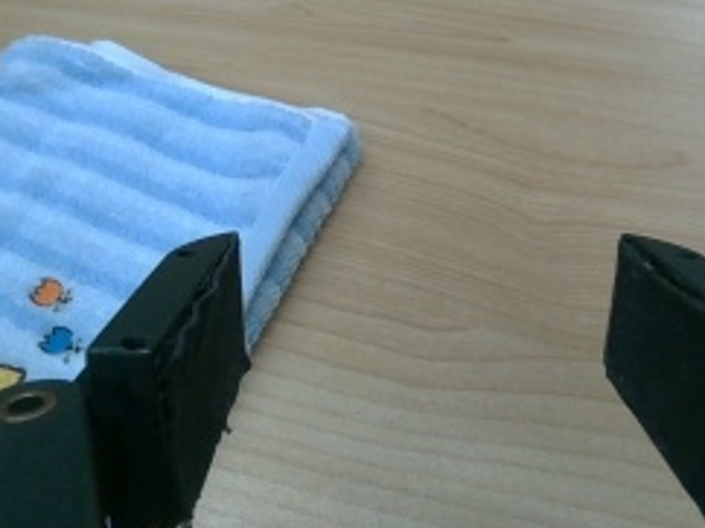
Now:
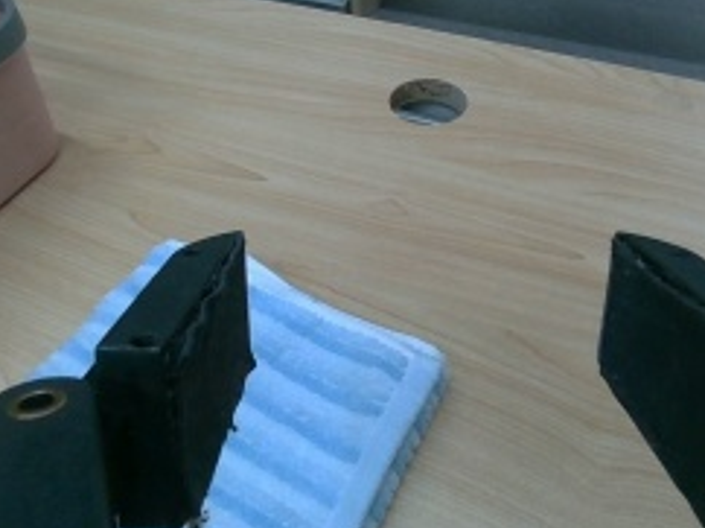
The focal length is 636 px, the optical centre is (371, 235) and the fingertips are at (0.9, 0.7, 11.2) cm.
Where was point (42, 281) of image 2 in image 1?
out of view
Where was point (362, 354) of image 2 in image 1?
[258, 123]
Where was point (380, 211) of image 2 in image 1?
[281, 14]
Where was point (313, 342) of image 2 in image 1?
[197, 122]
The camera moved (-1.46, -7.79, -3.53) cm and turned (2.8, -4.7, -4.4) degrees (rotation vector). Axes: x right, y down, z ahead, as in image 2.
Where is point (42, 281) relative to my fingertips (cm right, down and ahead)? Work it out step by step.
In image 1: out of view, so can't triangulate
Estimated depth: about 31.1 cm
Right of the camera = (x - centre x) * depth / focal length = (42 - 371) * 31.1 / 636 = -16.1 cm
Down from the camera = (y - centre y) * depth / focal length = (281 - 235) * 31.1 / 636 = 2.2 cm
From the fingertips = (right, down, depth) - fingertips = (-16.1, 2.2, 31.1) - (0.9, 0.7, 11.2) = (-17.0, 1.5, 19.9) cm
Would the fingertips close on that exact spot? no
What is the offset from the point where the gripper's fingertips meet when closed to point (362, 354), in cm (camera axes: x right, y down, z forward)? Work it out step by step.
In image 1: (258, 123)
Lens distortion: small
Corrected for the turn = (258, 123) rotated by (-2.8, 4.7, 4.4) degrees = (319, 150)
Parallax in y = 150 - 354 = -204 px
Pixels from centre = 150 - 235 = -85 px
Depth = (focal length * move down - pixels from centre * move ahead) / parallax = (636 * (-7.79) - (-85) * (-3.53)) / (-204) = (-4954.44 - 300.05) / (-204) = -5254.49 / (-204) = 25.8 cm
Right of the camera = (x - centre x) * depth / focal length = (362 - 371) * 25.8 / 636 = -0.4 cm
Down from the camera = (y - centre y) * depth / focal length = (354 - 235) * 25.8 / 636 = 4.8 cm
From the fingertips = (right, down, depth) - fingertips = (-0.4, 4.8, 25.8) - (0.9, 0.7, 11.2) = (-1.3, 4.1, 14.6) cm
Would the fingertips close on that exact spot? no
